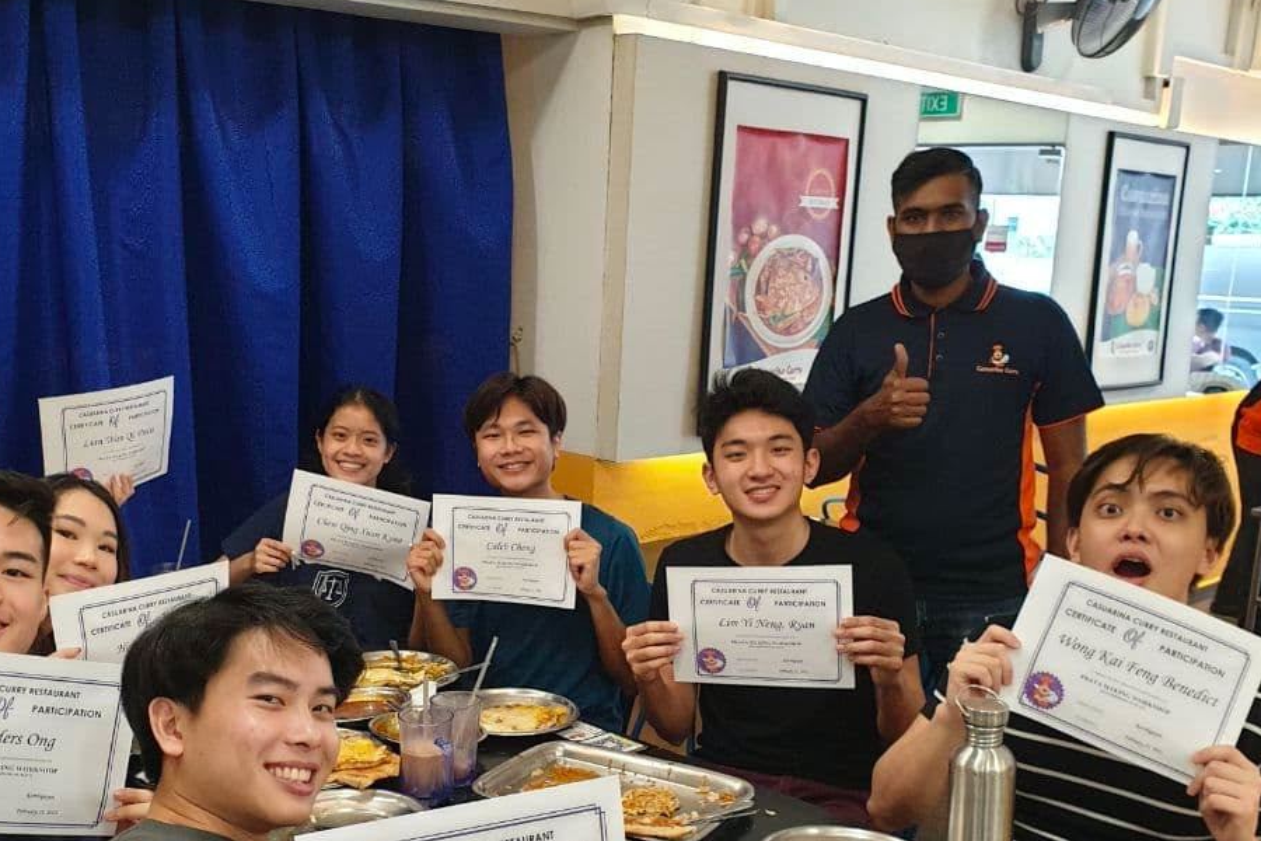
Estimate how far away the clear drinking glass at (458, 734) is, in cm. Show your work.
Endpoints: (448, 691), (470, 783)
True span: about 16.1 cm
Span in the image = sqrt((470 - 448)^2 + (783 - 691)^2) = 95 px
Focal length: about 1290 px
Depth = focal length * true span / span in the image = 1290 * 16.1 / 95 = 218.6 cm
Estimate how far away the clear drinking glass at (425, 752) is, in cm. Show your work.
Endpoints: (429, 699), (431, 804)
True span: about 17.4 cm
Span in the image = sqrt((431 - 429)^2 + (804 - 699)^2) = 105 px
Depth = focal length * true span / span in the image = 1290 * 17.4 / 105 = 213.8 cm
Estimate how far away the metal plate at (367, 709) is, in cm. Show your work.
Endpoints: (338, 721), (406, 693)
True span: about 14.6 cm
Span in the image = sqrt((406 - 338)^2 + (721 - 693)^2) = 74 px
Depth = focal length * true span / span in the image = 1290 * 14.6 / 74 = 254.5 cm
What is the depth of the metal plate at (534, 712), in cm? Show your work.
Endpoints: (479, 712), (578, 712)
True span: about 20.1 cm
Span in the image = 578 - 479 = 99 px
Depth = focal length * true span / span in the image = 1290 * 20.1 / 99 = 261.9 cm
